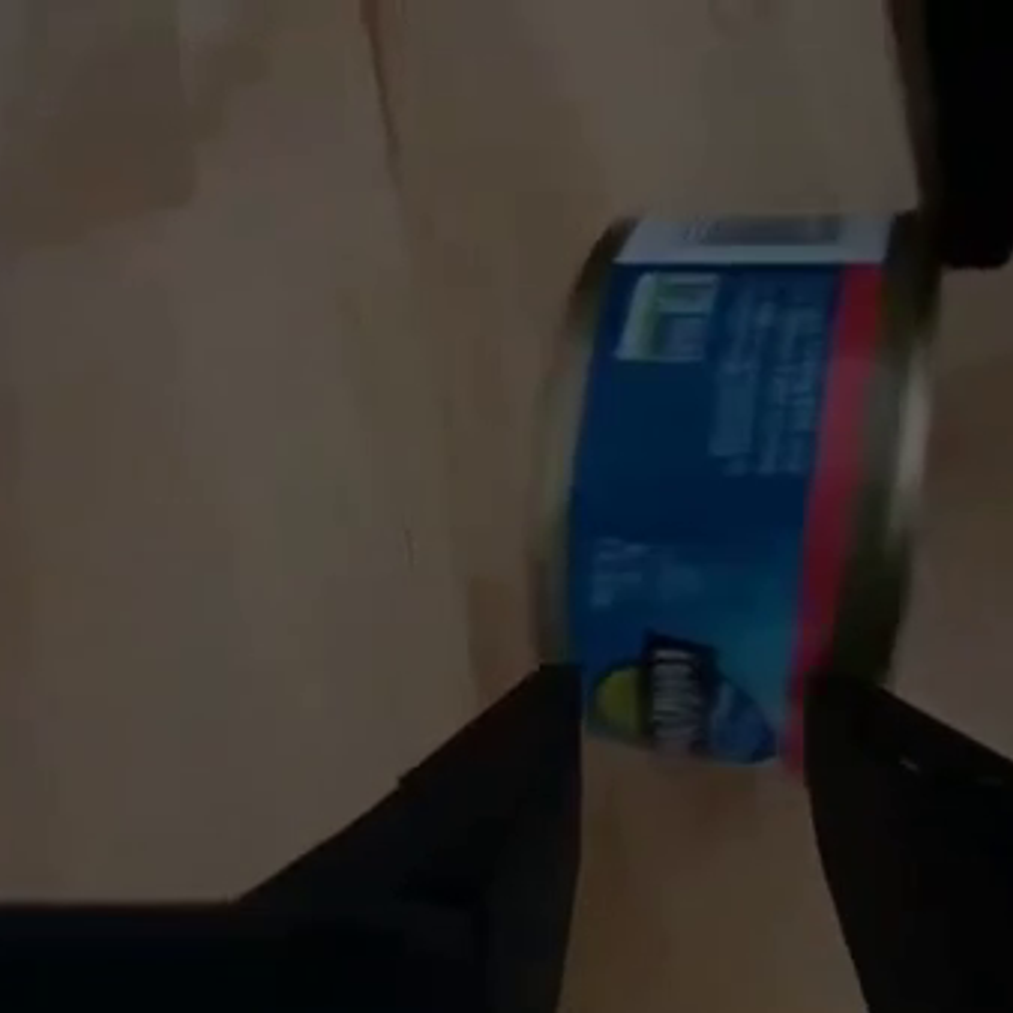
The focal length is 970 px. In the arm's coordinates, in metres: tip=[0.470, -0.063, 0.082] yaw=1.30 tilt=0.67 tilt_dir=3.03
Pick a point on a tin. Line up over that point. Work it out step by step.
Tin: pixel (741, 388)
Spot straight below the gripper: (707, 716)
Gap right in the picture ≈ 0.005 m
Gap up in the picture ≈ 0.033 m
Picture right, in the arm's axes = (cos(yaw), sin(yaw)) = (cos(1.30), sin(1.30)) = (0.267, 0.964)
Picture up, in the arm's axes = (-sin(yaw), cos(yaw)) = (-0.964, 0.267)
Move = gap right × picture right + gap up × picture up = 0.005 × (0.267, 0.964) + 0.033 × (-0.964, 0.267) = (-0.030, 0.014) m
New position = tip + move = (0.470, -0.063) + (-0.030, 0.014) = (0.440, -0.049) m
Length of the move = √((-0.030)² + 0.014²) = 0.033 m
Lined up to begin with (within 0.02 m)? 0.033 ≥ 0.02, so no
